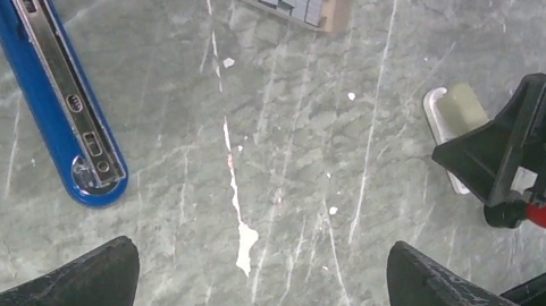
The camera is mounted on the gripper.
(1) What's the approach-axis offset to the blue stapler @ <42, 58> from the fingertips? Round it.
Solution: 13 cm.
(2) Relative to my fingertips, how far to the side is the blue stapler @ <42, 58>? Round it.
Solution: 12 cm left.
